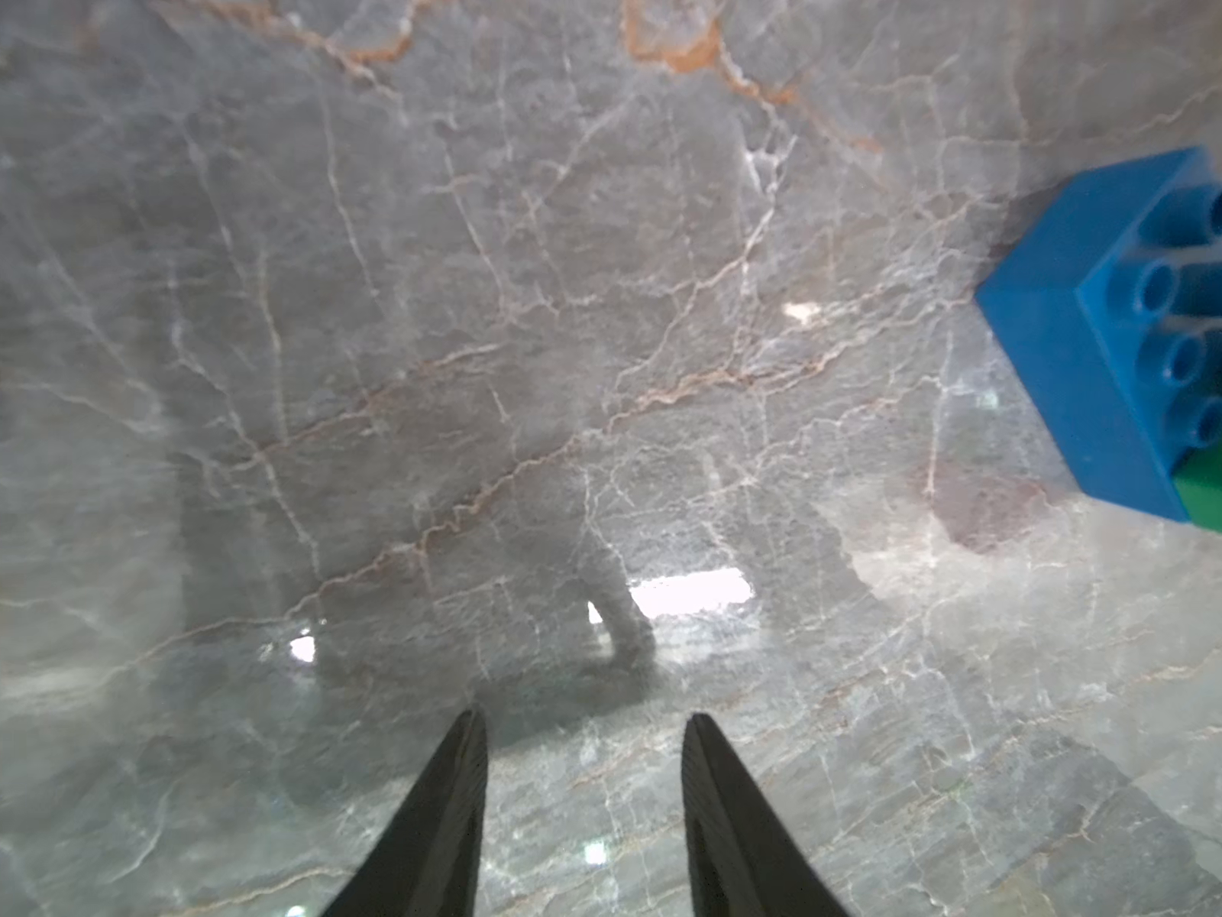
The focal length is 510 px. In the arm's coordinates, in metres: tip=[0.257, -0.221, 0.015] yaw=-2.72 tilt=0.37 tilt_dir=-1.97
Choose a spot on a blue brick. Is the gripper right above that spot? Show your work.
Blue brick: at (1116, 313)
Where the gripper would land: (567, 716)
Gap right in the image: about 0.094 m
Gap up in the image: about 0.074 m
Image right, in the arm's axes = (cos(yaw), sin(yaw)) = (cos(-2.72), sin(-2.72)) = (-0.912, -0.409)
Image up, in the arm's axes = (-sin(yaw), cos(yaw)) = (0.409, -0.912)
Move = gap right * image right + gap up * image up = 0.094 * (-0.912, -0.409) + 0.074 * (0.409, -0.912) = (-0.055, -0.106) m
New position = tip + move = (0.257, -0.221) + (-0.055, -0.106) = (0.202, -0.327) m
Distance to move = sqrt((-0.055)^2 + (-0.106)^2) = 0.119 m
Lined up (within 0.02 m)? 0.119 >= 0.02, so no
